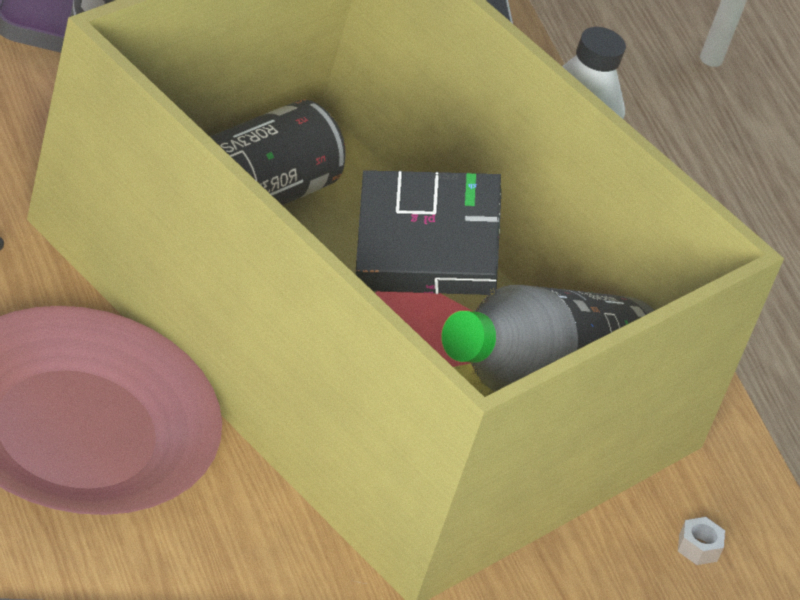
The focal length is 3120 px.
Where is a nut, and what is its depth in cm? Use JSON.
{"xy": [705, 534], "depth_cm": 194.6}
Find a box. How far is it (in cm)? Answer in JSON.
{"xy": [429, 232], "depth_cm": 186.2}
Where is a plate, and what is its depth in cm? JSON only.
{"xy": [100, 412], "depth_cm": 190.2}
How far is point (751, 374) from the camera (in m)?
3.35
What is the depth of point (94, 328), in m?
1.93
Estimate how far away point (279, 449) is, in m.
1.90
